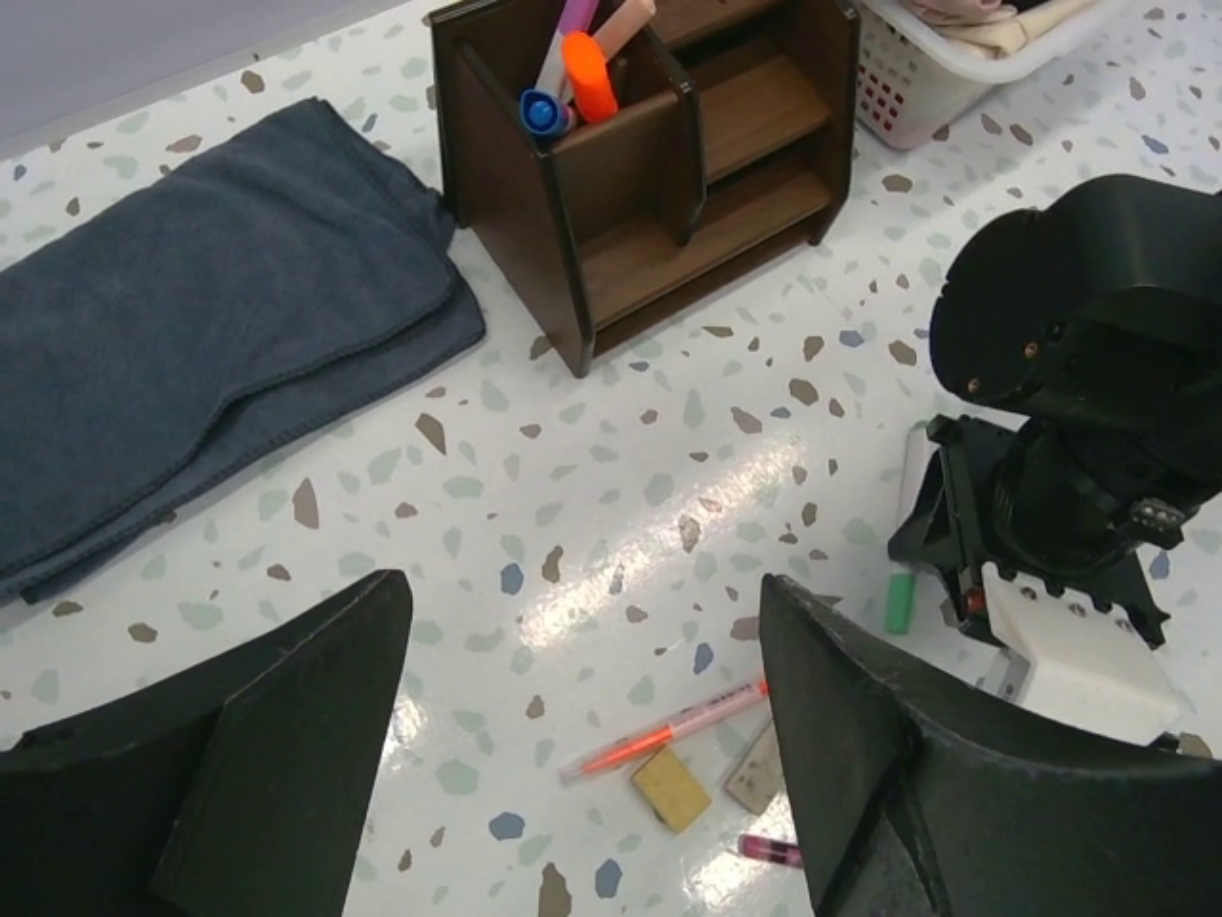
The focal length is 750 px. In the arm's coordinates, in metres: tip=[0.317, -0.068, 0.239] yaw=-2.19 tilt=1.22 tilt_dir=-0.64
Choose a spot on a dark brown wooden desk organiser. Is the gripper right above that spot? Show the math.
Dark brown wooden desk organiser: pixel (621, 220)
Spot straight below the gripper: (565, 688)
Offset right in the image: about 0.022 m
Offset up in the image: about 0.237 m
Image right, in the arm's axes = (cos(yaw), sin(yaw)) = (cos(-2.19), sin(-2.19)) = (-0.580, -0.814)
Image up, in the arm's axes = (-sin(yaw), cos(yaw)) = (0.814, -0.580)
Move = offset right * image right + offset up * image up = 0.022 * (-0.580, -0.814) + 0.237 * (0.814, -0.580) = (0.180, -0.155) m
Target = tip + move = (0.317, -0.068) + (0.180, -0.155) = (0.497, -0.223) m
Length of the move = sqrt(0.180^2 + (-0.155)^2) = 0.238 m
Lined up (within 0.02 m)? 0.238 >= 0.02, so no
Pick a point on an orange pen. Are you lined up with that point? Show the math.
Orange pen: pixel (690, 721)
Spot straight below the gripper: (565, 688)
Offset right in the image: about 0.059 m
Offset up in the image: about -0.016 m
Image right, in the arm's axes = (cos(yaw), sin(yaw)) = (cos(-2.19), sin(-2.19)) = (-0.580, -0.814)
Image up, in the arm's axes = (-sin(yaw), cos(yaw)) = (0.814, -0.580)
Move = offset right * image right + offset up * image up = 0.059 * (-0.580, -0.814) + (-0.016) * (0.814, -0.580) = (-0.047, -0.039) m
Target = tip + move = (0.317, -0.068) + (-0.047, -0.039) = (0.270, -0.107) m
Length of the move = sqrt((-0.047)^2 + (-0.039)^2) = 0.061 m
Lined up (within 0.02 m)? 0.061 >= 0.02, so no
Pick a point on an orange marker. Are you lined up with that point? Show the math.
Orange marker: pixel (583, 56)
Spot straight below the gripper: (565, 688)
Offset right in the image: about -0.003 m
Offset up in the image: about 0.239 m
Image right, in the arm's axes = (cos(yaw), sin(yaw)) = (cos(-2.19), sin(-2.19)) = (-0.580, -0.814)
Image up, in the arm's axes = (-sin(yaw), cos(yaw)) = (0.814, -0.580)
Move = offset right * image right + offset up * image up = -0.003 * (-0.580, -0.814) + 0.239 * (0.814, -0.580) = (0.196, -0.136) m
Target = tip + move = (0.317, -0.068) + (0.196, -0.136) = (0.513, -0.204) m
Length of the move = sqrt(0.196^2 + (-0.136)^2) = 0.239 m
Lined up (within 0.02 m)? 0.239 >= 0.02, so no
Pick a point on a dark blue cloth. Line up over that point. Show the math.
Dark blue cloth: pixel (264, 291)
Spot straight below the gripper: (565, 688)
Offset right in the image: about -0.171 m
Offset up in the image: about 0.204 m
Image right, in the arm's axes = (cos(yaw), sin(yaw)) = (cos(-2.19), sin(-2.19)) = (-0.580, -0.814)
Image up, in the arm's axes = (-sin(yaw), cos(yaw)) = (0.814, -0.580)
Move = offset right * image right + offset up * image up = -0.171 * (-0.580, -0.814) + 0.204 * (0.814, -0.580) = (0.265, 0.021) m
Target = tip + move = (0.317, -0.068) + (0.265, 0.021) = (0.582, -0.047) m
Length of the move = sqrt(0.265^2 + 0.021^2) = 0.266 m
Lined up to begin with (within 0.02 m)? 0.266 >= 0.02, so no
